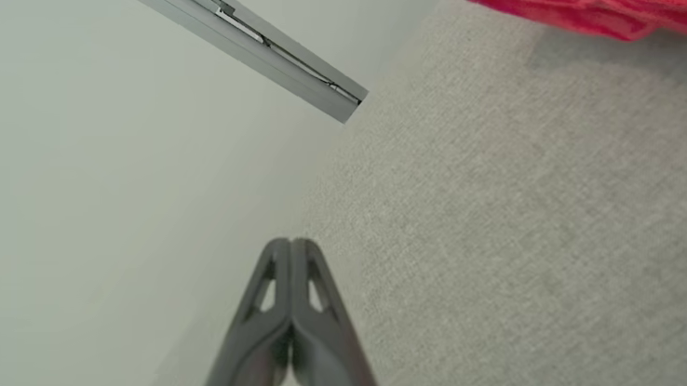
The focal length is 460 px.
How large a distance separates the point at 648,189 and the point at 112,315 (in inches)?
38.49

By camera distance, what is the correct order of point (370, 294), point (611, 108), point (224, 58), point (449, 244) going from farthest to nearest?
point (224, 58), point (370, 294), point (449, 244), point (611, 108)

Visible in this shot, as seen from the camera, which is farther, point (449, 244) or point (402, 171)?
point (402, 171)

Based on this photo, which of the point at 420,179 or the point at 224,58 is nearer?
the point at 420,179

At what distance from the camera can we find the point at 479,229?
0.658 ft

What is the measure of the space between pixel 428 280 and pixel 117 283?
81.4 cm

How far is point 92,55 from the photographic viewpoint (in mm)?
629

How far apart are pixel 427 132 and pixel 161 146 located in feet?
1.829

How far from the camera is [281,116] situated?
0.714m

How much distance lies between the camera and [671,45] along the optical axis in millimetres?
172

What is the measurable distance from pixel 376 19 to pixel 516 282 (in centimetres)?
55.4

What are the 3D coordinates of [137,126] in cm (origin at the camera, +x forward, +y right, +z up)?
(69.1, -32.0, 10.6)

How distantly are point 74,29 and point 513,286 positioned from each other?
2.189ft

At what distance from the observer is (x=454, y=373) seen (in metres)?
0.174

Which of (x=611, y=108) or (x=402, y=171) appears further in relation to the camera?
(x=402, y=171)

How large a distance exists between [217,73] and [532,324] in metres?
0.607

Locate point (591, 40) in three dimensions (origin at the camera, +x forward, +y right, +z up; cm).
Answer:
(20.3, 10.3, 6.3)

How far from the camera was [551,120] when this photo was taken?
19.9 cm

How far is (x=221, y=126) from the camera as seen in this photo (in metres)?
0.710

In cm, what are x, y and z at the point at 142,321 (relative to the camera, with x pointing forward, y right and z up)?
(91.6, -42.5, -27.2)

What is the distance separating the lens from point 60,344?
923mm

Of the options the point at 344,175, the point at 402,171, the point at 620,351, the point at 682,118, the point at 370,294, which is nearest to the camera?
the point at 620,351

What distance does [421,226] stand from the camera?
23.3 centimetres
